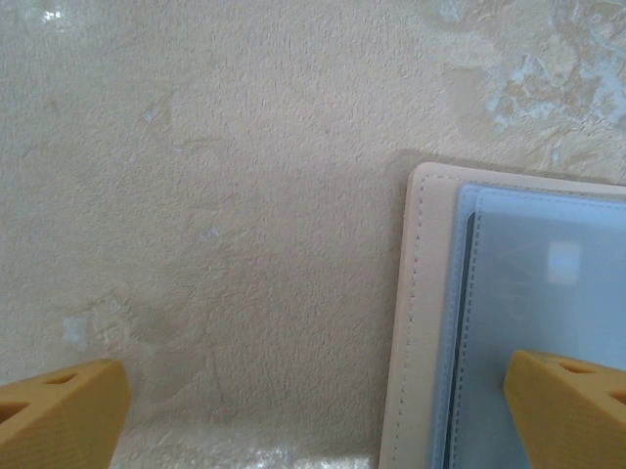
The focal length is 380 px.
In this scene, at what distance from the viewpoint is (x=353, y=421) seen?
0.10 metres

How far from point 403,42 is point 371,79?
1.4 cm

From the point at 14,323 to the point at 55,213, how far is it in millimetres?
32

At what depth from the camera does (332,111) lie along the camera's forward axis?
4.05 inches

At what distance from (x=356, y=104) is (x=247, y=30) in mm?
36

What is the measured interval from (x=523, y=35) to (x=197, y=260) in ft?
0.35

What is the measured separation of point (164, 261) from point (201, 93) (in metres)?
0.05

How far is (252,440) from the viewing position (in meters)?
0.10

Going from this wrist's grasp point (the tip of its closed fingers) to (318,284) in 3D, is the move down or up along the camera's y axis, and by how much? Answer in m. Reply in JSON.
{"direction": "up", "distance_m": 0.020}

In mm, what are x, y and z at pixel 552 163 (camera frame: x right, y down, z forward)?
(66, -19, 103)

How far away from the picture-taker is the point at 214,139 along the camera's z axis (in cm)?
10.3

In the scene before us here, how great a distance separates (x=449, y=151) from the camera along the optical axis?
4.06 inches

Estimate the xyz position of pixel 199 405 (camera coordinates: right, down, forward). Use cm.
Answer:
(-3.0, 4.7, 10.2)

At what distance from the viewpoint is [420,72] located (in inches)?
4.06

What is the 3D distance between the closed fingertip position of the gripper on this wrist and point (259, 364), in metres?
0.02

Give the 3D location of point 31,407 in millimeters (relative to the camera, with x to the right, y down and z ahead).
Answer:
(-51, 32, 69)

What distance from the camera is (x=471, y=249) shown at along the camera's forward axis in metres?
0.10

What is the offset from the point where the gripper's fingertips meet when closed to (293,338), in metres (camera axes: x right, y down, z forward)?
(-0.005, -0.006, 0.009)

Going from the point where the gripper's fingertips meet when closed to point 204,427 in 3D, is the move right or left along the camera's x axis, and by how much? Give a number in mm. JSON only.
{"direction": "left", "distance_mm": 29}

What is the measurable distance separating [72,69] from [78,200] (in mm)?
36

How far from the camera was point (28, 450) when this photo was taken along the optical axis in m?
0.07

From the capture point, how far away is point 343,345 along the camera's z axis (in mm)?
103
